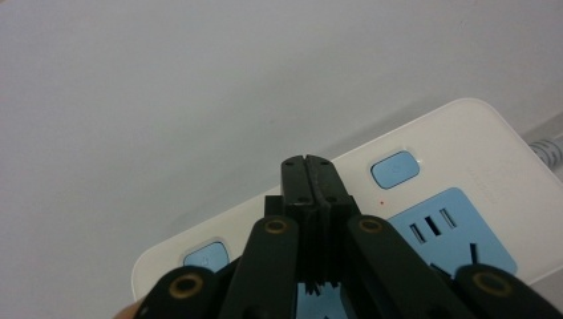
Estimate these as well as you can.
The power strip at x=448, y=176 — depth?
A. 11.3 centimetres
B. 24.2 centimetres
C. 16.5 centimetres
A.
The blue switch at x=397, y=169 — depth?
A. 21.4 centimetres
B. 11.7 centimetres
B.
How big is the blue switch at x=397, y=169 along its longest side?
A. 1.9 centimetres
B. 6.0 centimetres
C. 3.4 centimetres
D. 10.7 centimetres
A.
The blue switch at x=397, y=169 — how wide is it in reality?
1.2 centimetres
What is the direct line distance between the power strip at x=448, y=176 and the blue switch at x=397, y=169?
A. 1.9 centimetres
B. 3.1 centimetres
A.
